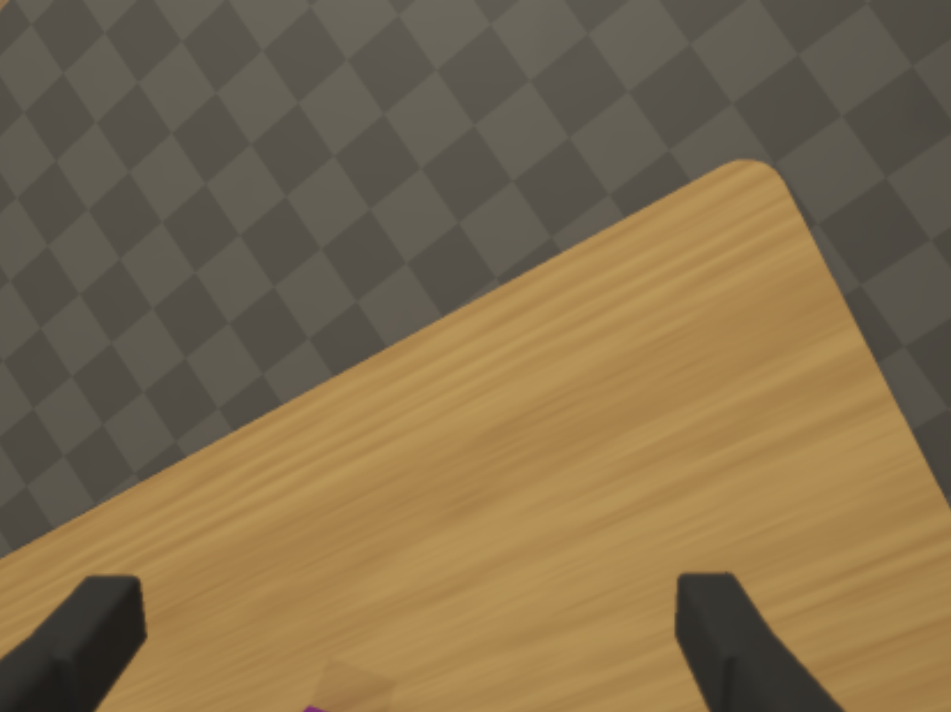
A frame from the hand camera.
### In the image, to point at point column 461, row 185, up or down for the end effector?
up

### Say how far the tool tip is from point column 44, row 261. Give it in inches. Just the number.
8.2

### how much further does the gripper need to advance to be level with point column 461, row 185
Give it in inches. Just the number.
5.1

